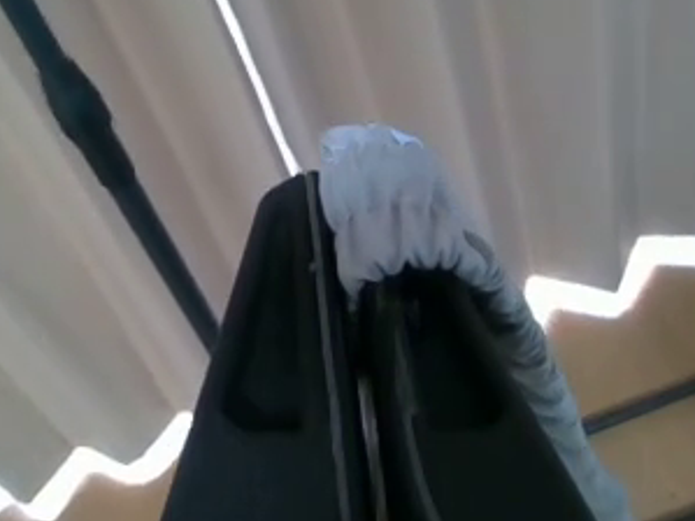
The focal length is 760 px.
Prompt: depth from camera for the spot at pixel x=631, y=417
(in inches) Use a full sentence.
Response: The depth of the spot at pixel x=631, y=417 is 43.3 in.

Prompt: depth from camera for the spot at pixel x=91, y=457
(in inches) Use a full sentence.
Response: The depth of the spot at pixel x=91, y=457 is 48.7 in.

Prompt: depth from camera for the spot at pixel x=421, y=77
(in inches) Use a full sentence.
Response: The depth of the spot at pixel x=421, y=77 is 34.1 in.

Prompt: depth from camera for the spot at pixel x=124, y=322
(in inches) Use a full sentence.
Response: The depth of the spot at pixel x=124, y=322 is 41.2 in.

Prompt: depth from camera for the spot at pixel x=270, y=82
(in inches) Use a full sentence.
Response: The depth of the spot at pixel x=270, y=82 is 31.8 in.

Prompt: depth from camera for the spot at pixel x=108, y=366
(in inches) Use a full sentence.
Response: The depth of the spot at pixel x=108, y=366 is 43.2 in.

